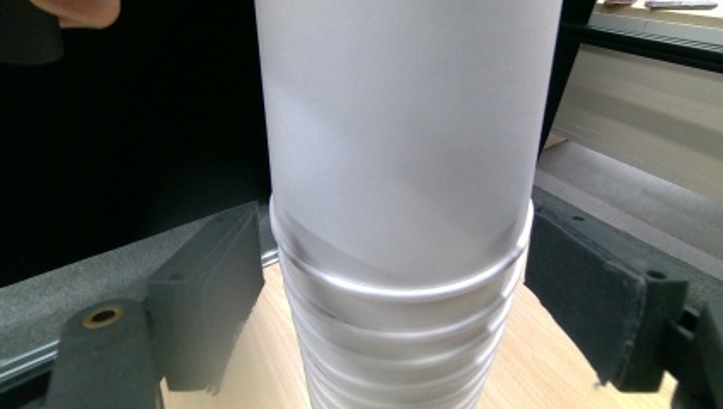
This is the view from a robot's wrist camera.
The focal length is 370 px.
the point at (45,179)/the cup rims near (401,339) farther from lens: point at (45,179)
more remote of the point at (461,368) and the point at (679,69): point at (679,69)
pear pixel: no pear visible
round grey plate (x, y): not in this picture
